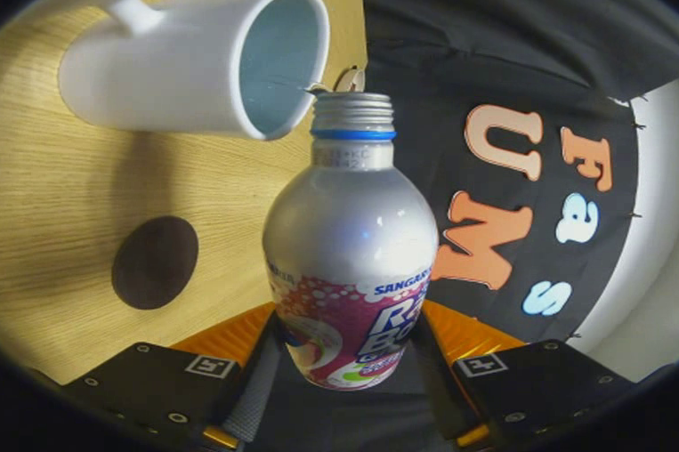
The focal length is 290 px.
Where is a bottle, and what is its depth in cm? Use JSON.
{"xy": [350, 240], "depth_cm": 8.6}
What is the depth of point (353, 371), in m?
0.113
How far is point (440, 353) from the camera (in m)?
0.086
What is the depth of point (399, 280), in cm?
9.1
